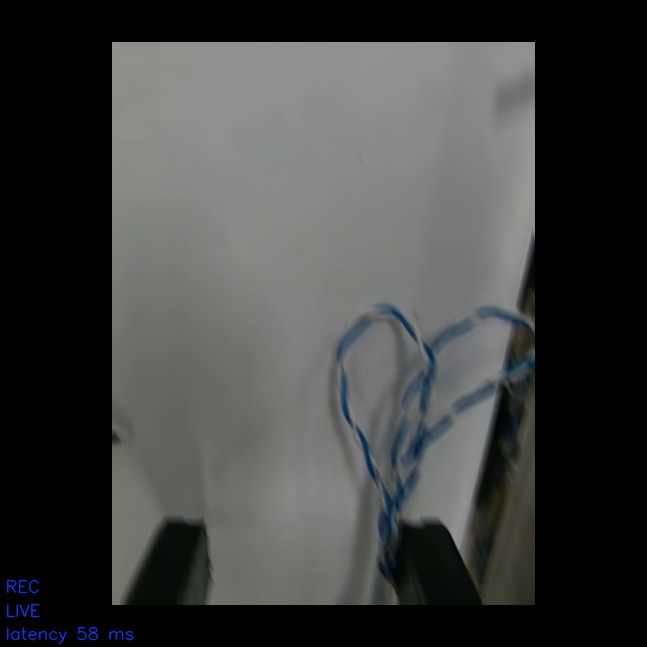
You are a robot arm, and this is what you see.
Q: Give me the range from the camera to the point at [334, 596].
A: 12.1 centimetres.
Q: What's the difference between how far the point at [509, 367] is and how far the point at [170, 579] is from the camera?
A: 2.5 centimetres.
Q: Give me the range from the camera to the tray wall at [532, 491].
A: 10.2 centimetres.
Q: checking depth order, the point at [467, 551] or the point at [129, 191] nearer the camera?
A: The point at [129, 191].
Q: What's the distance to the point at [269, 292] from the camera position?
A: 9.5 centimetres.
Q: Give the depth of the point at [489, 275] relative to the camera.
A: 10.0 centimetres.
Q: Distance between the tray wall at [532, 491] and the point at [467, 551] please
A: 3.1 centimetres.
